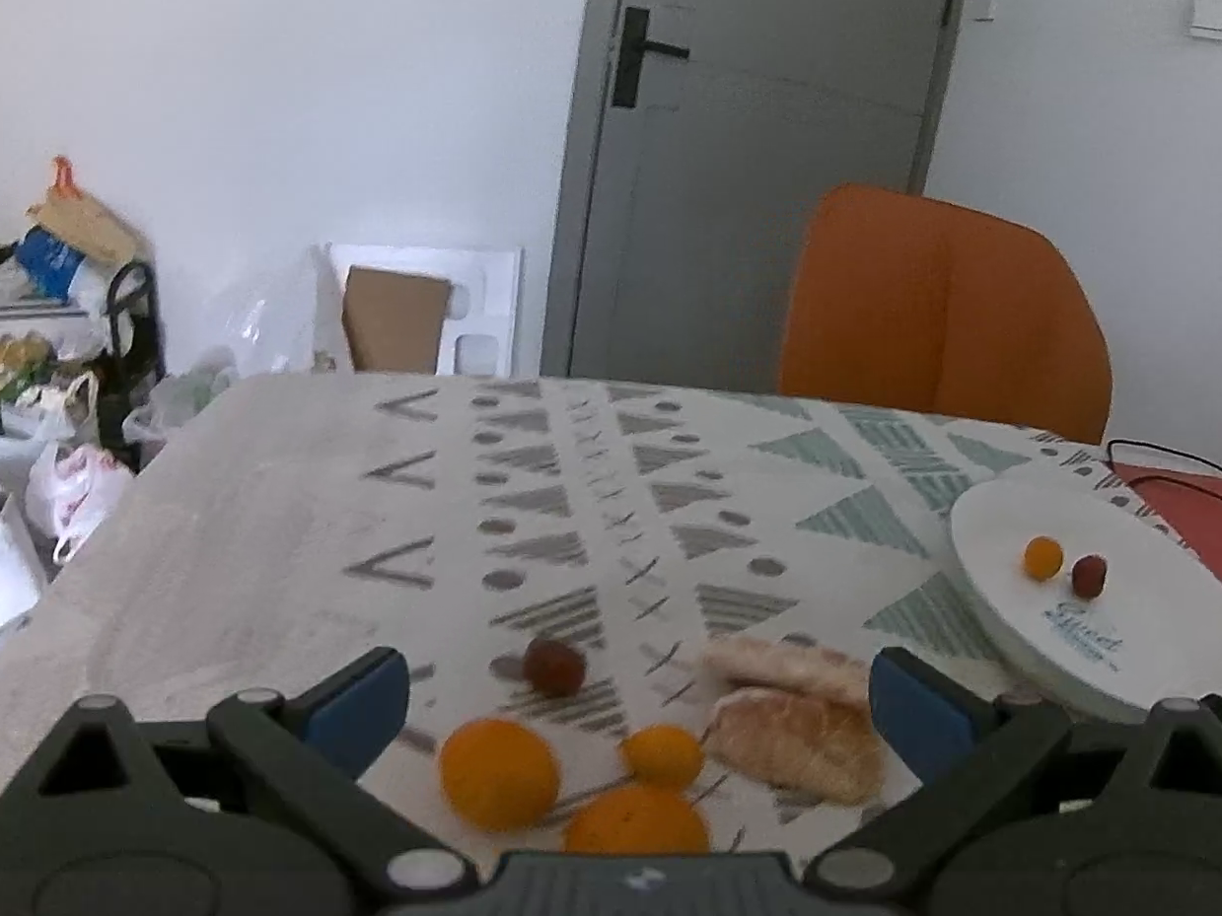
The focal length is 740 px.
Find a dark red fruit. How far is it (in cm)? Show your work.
Pixel: (553, 668)
Opposite edges: (524, 654), (583, 684)
Apparent size = √((583 - 524)² + (684 - 654)²) = 66 px
True size ≈ 2.5 cm
Depth = focal length · true size / apparent size = 740 · 2.5 / 66 = 28.0 cm
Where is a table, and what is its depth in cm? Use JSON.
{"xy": [275, 533], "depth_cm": 32.8}
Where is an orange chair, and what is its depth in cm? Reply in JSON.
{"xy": [941, 315], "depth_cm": 83.0}
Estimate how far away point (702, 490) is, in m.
0.420
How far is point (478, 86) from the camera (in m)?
1.422
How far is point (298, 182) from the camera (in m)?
1.455
